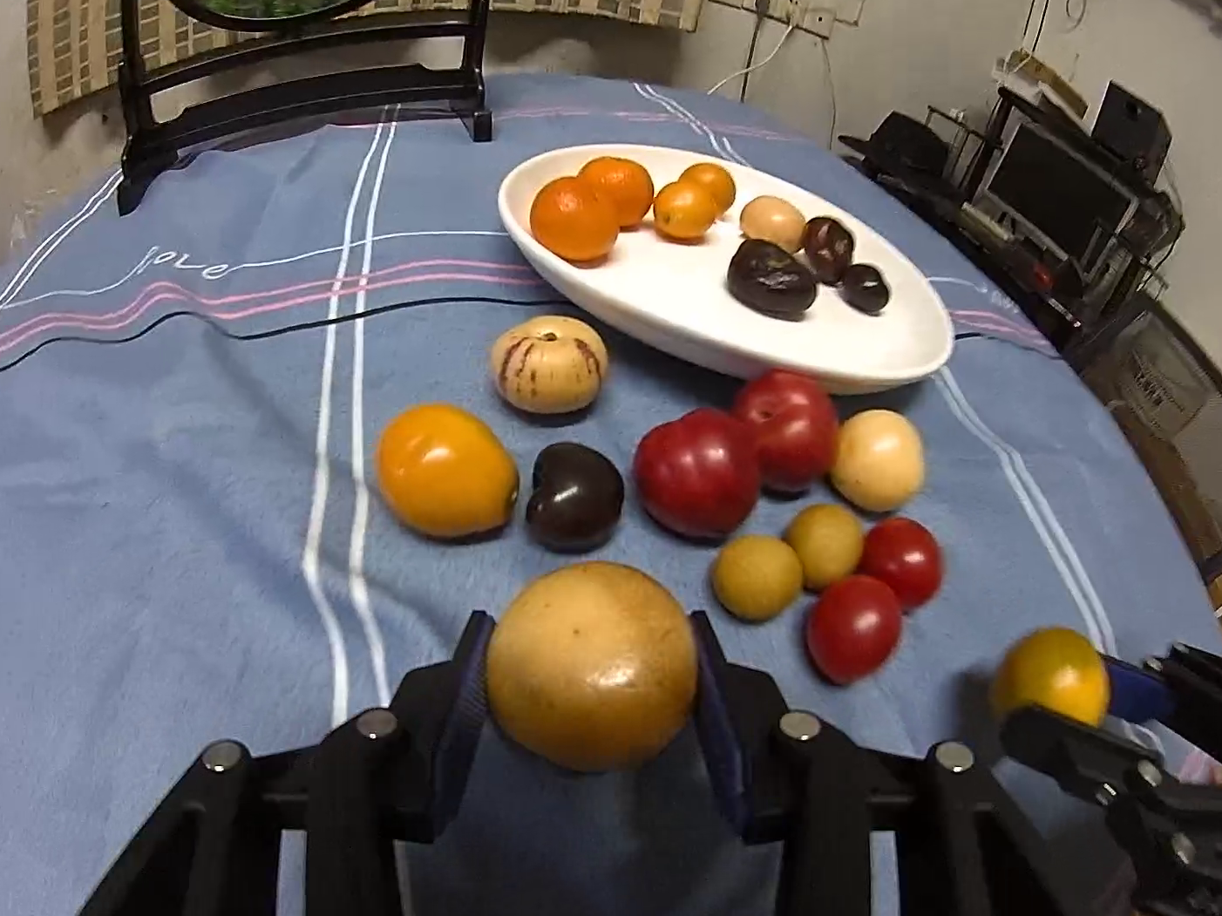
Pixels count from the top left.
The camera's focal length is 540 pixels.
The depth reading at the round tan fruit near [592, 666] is 9.5 cm.
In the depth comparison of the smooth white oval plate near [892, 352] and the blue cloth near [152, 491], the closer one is the blue cloth.
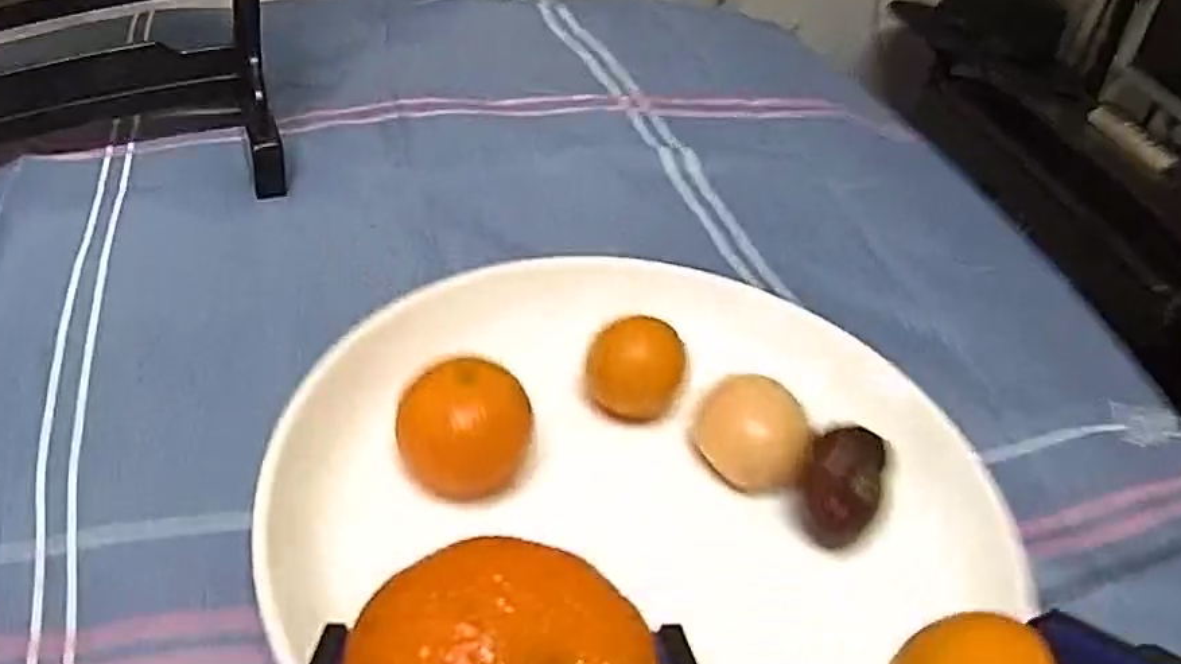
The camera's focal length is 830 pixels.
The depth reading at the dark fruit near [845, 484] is 26.1 cm.
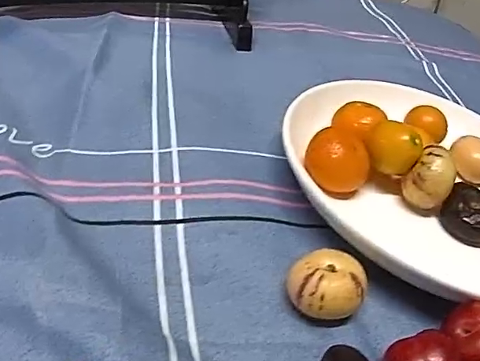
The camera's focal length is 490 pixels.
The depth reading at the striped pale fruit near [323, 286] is 23.5 cm.
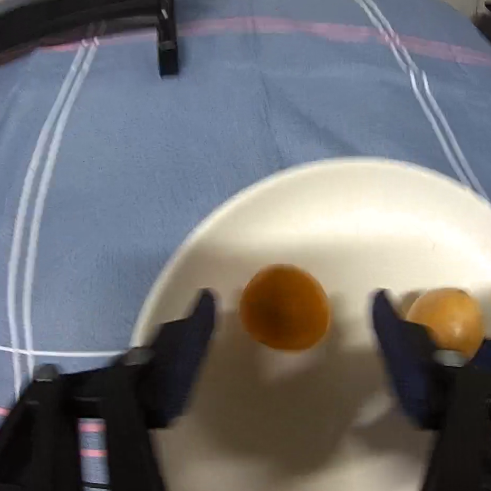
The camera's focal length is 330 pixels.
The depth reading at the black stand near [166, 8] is 21.4 cm.
